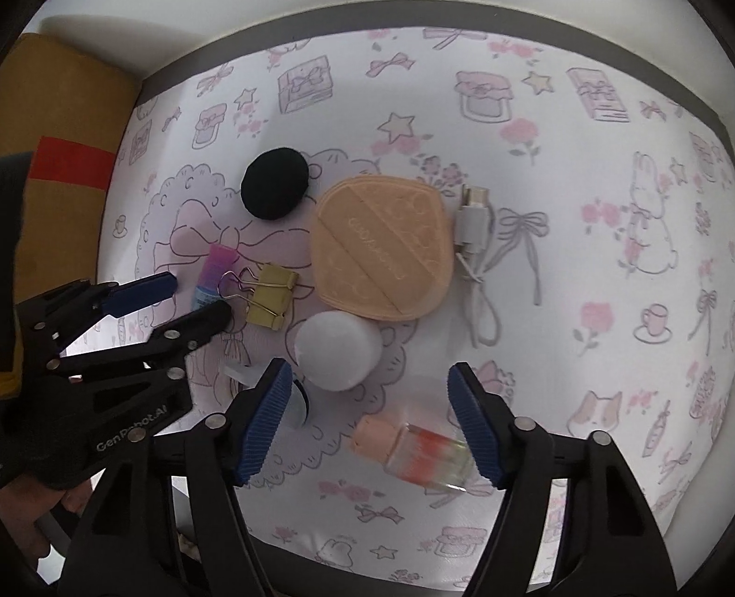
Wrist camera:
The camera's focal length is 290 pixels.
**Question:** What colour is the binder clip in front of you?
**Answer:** Gold or yellowish

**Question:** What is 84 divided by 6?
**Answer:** 14

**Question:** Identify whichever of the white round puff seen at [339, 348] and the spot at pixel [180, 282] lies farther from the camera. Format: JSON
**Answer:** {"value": "spot at pixel [180, 282]"}

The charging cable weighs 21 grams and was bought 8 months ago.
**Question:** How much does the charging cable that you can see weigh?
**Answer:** The charging cable weighs 21 grams.

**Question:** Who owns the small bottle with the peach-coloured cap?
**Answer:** I can't tell from the photo who owns that bottle.

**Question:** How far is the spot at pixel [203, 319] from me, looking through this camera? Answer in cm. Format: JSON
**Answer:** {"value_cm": 13}

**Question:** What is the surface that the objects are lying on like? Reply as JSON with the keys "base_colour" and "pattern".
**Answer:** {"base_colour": "white", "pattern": "pink and grey drawings of bows, flowers and animals"}

